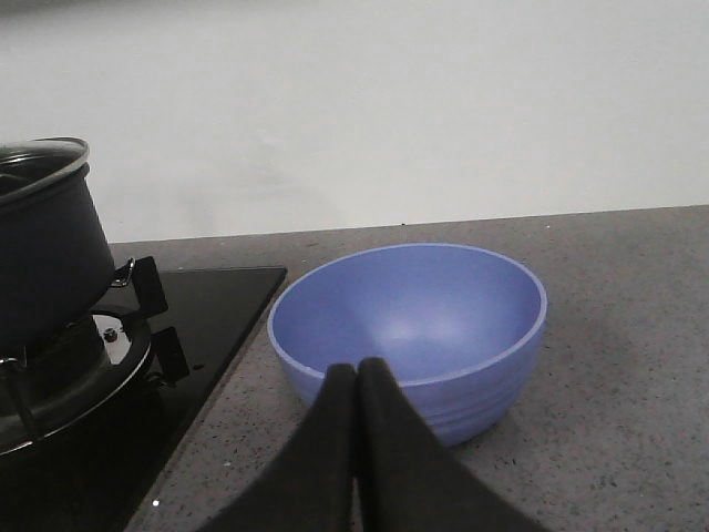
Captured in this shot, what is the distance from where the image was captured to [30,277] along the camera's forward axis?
0.32 m

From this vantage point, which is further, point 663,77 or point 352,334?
point 663,77

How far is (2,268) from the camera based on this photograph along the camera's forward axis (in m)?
0.30

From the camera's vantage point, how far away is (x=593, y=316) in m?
0.38

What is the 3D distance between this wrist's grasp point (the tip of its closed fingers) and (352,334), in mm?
238

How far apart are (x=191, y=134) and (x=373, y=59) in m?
0.21

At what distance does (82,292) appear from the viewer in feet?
1.15

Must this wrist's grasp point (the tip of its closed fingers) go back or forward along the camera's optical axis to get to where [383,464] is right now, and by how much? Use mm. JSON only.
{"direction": "back", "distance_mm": 42}

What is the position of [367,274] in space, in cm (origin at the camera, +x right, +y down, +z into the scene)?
(0.6, 1.3, 35.4)

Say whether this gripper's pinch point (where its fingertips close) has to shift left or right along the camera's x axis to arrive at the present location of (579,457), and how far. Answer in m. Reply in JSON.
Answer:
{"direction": "right", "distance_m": 0.110}

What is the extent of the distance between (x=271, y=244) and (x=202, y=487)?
0.33m

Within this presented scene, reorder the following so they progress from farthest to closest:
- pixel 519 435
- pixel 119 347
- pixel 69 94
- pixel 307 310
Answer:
pixel 69 94 > pixel 119 347 > pixel 307 310 > pixel 519 435

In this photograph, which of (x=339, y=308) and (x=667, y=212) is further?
(x=667, y=212)

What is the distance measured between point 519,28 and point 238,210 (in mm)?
342

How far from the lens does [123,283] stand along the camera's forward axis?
41.2cm

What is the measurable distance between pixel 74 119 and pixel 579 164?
53.2 cm

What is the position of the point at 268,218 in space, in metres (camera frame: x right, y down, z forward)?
(-0.102, -0.040, 0.613)

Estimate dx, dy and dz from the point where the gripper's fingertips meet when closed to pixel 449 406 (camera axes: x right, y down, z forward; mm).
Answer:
(37, 30, 106)

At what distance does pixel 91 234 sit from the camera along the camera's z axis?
0.36 meters

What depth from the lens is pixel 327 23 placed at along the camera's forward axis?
1.711 feet

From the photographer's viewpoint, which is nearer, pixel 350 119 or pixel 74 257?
pixel 74 257

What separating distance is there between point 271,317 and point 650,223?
0.38 m

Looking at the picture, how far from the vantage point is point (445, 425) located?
22.5 centimetres

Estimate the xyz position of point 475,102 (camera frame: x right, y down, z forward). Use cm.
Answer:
(11.5, -14.9, 53.3)

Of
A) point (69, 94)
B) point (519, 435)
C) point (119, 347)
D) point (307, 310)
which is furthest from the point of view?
point (69, 94)

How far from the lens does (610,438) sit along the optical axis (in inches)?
11.07

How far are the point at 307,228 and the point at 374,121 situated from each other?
0.14m
